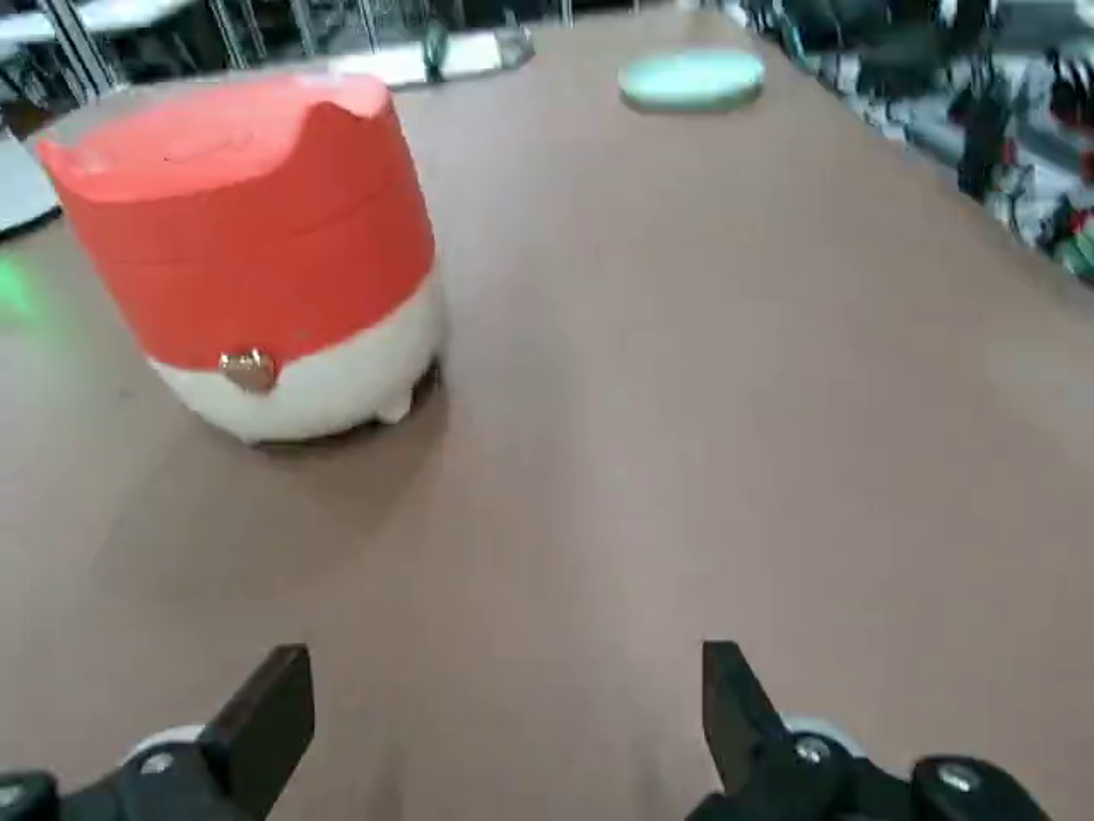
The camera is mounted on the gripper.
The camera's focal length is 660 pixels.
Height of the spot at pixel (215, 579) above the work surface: 0.0 cm
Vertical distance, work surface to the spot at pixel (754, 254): 0.0 cm
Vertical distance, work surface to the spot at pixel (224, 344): 9.3 cm
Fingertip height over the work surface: 12.5 cm
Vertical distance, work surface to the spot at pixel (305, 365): 6.9 cm
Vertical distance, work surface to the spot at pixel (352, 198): 14.4 cm
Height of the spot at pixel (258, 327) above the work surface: 9.9 cm
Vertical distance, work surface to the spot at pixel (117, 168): 17.7 cm
